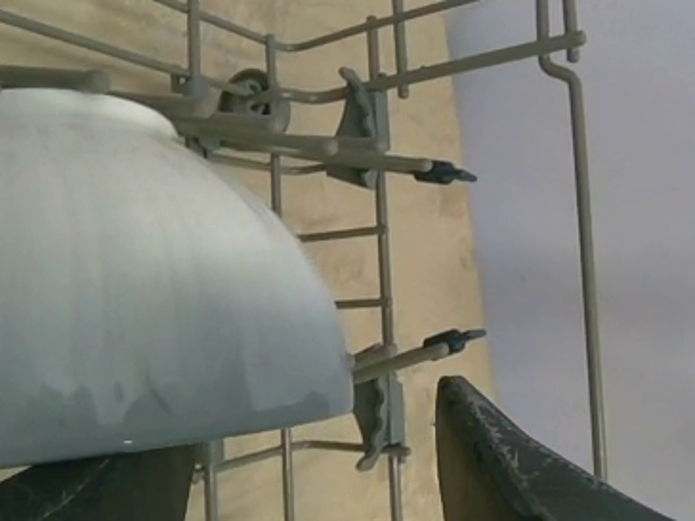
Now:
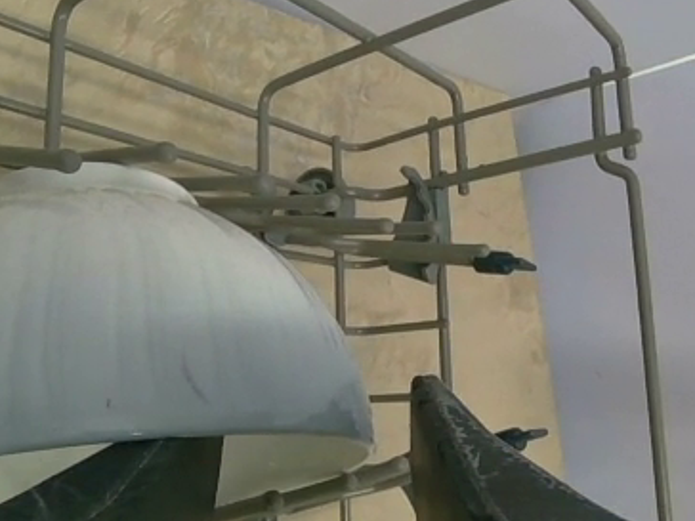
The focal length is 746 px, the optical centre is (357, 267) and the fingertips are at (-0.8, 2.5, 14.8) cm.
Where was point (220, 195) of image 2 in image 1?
[149, 94]
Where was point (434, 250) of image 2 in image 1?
[376, 161]
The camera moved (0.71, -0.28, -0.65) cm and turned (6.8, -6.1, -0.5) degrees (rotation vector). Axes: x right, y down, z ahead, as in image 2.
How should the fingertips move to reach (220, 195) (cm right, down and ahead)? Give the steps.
In image 1: (149, 94)
Lens distortion: small, but the point shifts too little to triangulate reliably
Depth ≈ 31.2 cm
Right of the camera = (x - centre x) × depth / focal length = (220 - 357) × 31.2 / 746 = -5.7 cm
Down from the camera = (y - centre y) × depth / focal length = (195 - 267) × 31.2 / 746 = -3.0 cm
Offset = (right, down, depth) - fingertips = (-5.7, -3.0, 31.2) - (-0.8, 2.5, 14.8) = (-4.9, -5.5, 16.4) cm
If I closed now, would that point be between the fingertips? no
